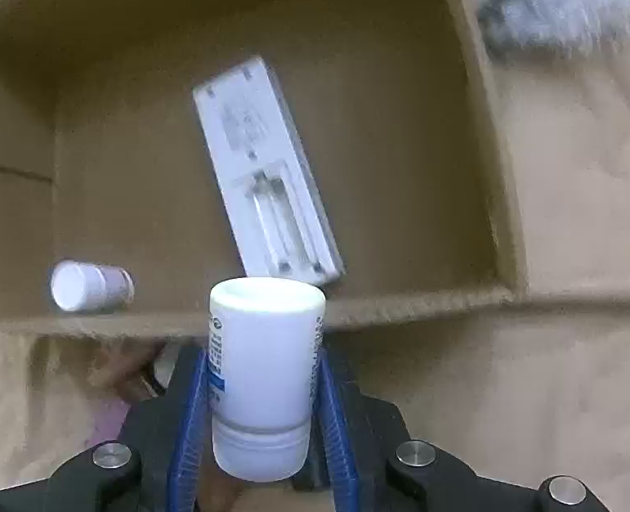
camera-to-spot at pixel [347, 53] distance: 10.1 inches
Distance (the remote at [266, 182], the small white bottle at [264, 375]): 6.0 inches
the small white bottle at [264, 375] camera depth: 4.2 inches
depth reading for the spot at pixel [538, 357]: 7.9 inches
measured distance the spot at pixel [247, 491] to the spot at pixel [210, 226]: 5.6 inches
